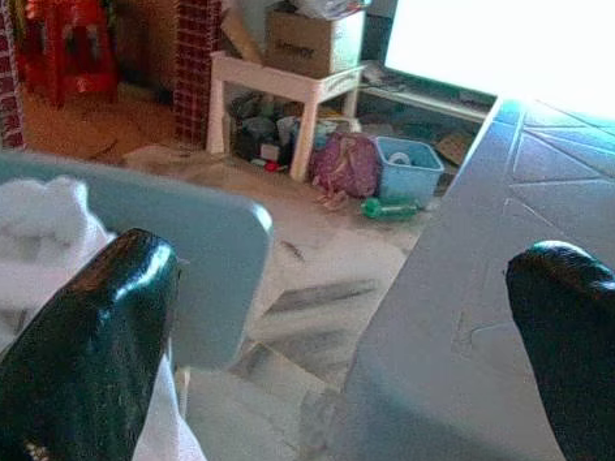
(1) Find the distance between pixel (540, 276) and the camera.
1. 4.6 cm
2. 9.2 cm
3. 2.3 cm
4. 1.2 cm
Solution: 2
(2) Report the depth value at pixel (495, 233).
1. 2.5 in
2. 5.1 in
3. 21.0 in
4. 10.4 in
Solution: 4
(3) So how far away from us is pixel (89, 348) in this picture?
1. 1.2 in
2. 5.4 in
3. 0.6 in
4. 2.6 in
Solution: 4
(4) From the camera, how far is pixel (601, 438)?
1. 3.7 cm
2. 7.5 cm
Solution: 2
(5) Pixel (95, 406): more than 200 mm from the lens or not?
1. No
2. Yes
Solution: 1
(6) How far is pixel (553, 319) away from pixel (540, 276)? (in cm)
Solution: 0.8 cm
